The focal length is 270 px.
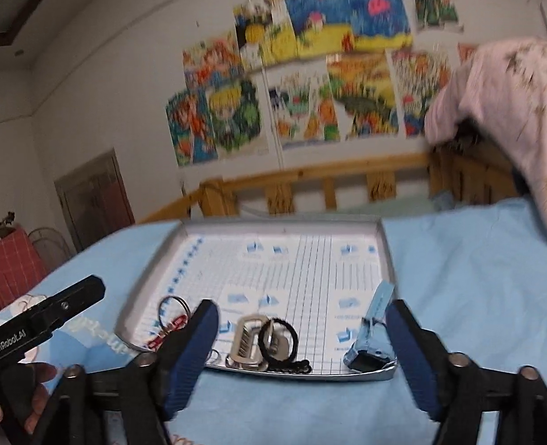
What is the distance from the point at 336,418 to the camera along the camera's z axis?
7.70 inches

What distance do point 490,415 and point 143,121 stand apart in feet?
5.52

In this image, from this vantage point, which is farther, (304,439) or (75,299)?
(304,439)

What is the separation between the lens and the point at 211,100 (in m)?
1.20

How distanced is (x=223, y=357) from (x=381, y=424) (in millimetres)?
190

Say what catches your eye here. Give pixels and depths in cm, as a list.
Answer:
- buckle (247,340): 27.4 cm
- tray (383,253): 36.8 cm
- blue strap (371,333): 23.7 cm

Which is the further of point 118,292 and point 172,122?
point 172,122

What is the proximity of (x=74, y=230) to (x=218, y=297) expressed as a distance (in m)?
2.26

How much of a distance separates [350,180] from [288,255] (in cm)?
82.0

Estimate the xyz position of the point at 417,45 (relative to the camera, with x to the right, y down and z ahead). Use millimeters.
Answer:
(582, -761, 858)

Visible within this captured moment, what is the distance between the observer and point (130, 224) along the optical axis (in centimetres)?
165.3

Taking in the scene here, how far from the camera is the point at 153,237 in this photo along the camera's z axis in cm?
52.8

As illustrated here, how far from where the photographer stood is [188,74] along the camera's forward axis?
1182 mm

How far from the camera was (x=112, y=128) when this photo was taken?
1.42 metres

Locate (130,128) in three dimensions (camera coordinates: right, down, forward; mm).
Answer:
(-847, -548, 1386)

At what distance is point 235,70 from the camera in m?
1.12

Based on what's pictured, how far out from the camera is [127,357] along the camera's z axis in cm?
29.5

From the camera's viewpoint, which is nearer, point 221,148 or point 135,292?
point 135,292
